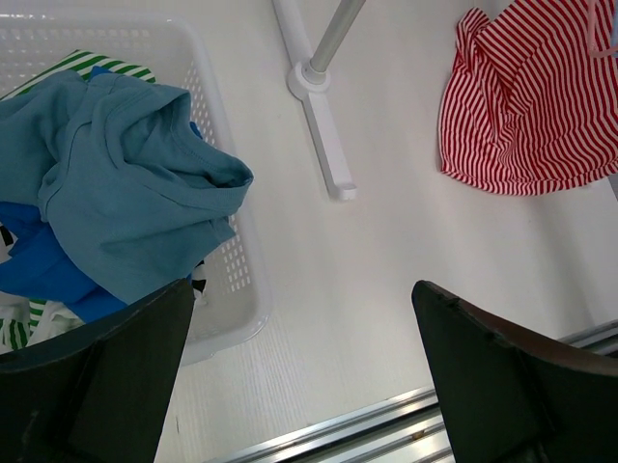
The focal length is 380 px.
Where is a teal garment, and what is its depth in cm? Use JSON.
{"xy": [136, 197], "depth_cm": 27.2}
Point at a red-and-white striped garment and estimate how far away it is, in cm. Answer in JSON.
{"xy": [528, 118], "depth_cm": 63.4}
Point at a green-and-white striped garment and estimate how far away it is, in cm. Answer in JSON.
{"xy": [80, 62], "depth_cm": 36.4}
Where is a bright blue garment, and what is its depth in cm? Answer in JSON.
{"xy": [40, 272], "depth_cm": 30.4}
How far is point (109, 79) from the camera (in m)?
0.328
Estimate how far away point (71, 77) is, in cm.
33.9
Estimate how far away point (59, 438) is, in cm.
6.9
